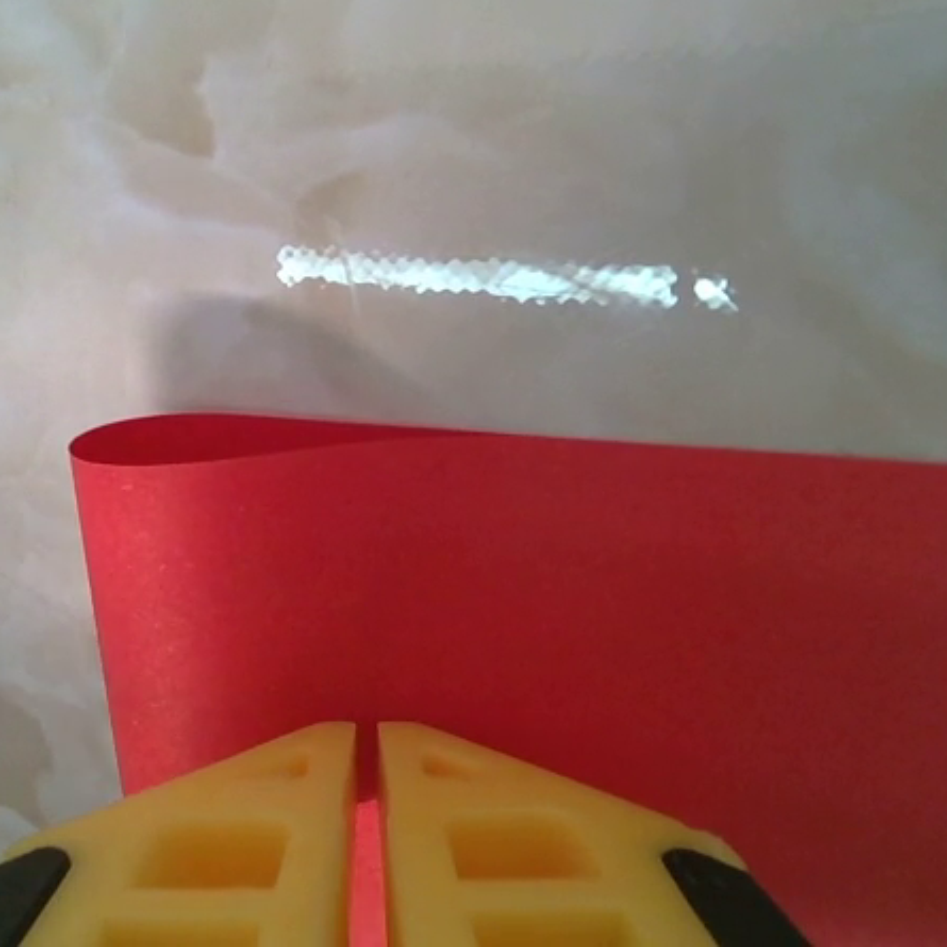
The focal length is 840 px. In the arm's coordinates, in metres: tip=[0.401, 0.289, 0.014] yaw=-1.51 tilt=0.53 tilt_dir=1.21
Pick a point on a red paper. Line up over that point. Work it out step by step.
Red paper: at (782, 650)
Where the gripper would land: (387, 741)
Error right in the image ≈ 0.039 m
Error up in the image ≈ 0.022 m
Image right, in the arm's axes = (cos(yaw), sin(yaw)) = (cos(-1.51), sin(-1.51)) = (0.061, -0.998)
Image up, in the arm's axes = (-sin(yaw), cos(yaw)) = (0.998, 0.061)
Move = error right · image right + error up · image up = 0.039 · (0.061, -0.998) + 0.022 · (0.998, 0.061) = (0.024, -0.038) m
Goal = tip + move = (0.401, 0.289) + (0.024, -0.038) = (0.425, 0.251) m
Distance to move = √(0.024² + (-0.038)²) = 0.045 m
Already lined up (within 0.02 m)? 0.045 ≥ 0.02, so no
